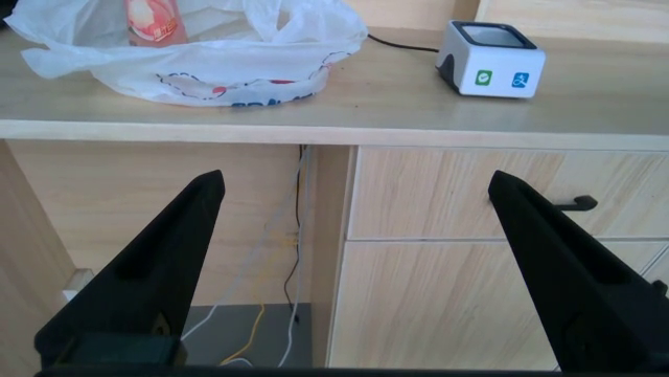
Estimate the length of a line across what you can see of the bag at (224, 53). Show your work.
Actual size ≈ 29.8 cm
Endpoints: (21, 53), (354, 53)
Size in the image = 354 − 21 = 333 px
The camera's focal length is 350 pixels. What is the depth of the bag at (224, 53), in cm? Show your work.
Distance from the camera = focal length × actual size / size in the image = 350 × 29.8 / 333 = 31.3 cm
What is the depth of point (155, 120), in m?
0.302
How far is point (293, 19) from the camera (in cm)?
40.0
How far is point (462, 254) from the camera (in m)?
0.454
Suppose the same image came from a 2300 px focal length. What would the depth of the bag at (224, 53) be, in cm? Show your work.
Distance from the camera = focal length × actual size / size in the image = 2300 × 29.8 / 333 = 205.8 cm
